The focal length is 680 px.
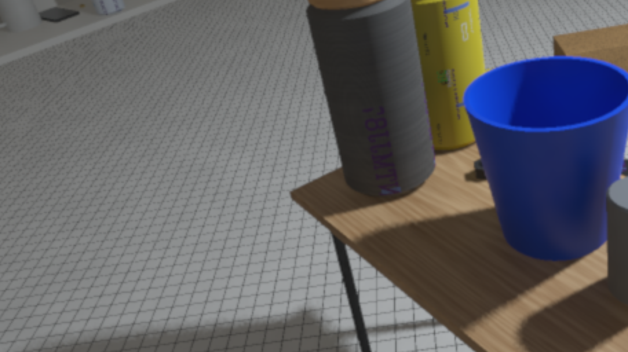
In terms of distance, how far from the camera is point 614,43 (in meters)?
0.913

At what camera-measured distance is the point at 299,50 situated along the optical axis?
1374 millimetres

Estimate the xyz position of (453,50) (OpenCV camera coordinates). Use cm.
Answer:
(9.6, -8.7, 46.1)

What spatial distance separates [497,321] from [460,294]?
2.9cm

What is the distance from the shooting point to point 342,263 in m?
0.517

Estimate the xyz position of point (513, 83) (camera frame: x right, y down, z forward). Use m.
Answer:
(0.119, -0.056, 0.397)

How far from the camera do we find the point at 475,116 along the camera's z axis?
1.142ft

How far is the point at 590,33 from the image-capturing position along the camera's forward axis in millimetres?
960

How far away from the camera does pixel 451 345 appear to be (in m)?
0.620

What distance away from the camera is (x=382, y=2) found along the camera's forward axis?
1.320 ft

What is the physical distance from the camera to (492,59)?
113.9 centimetres

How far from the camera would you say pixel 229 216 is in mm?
896

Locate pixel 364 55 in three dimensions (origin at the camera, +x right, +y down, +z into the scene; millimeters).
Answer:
(30, -73, 411)
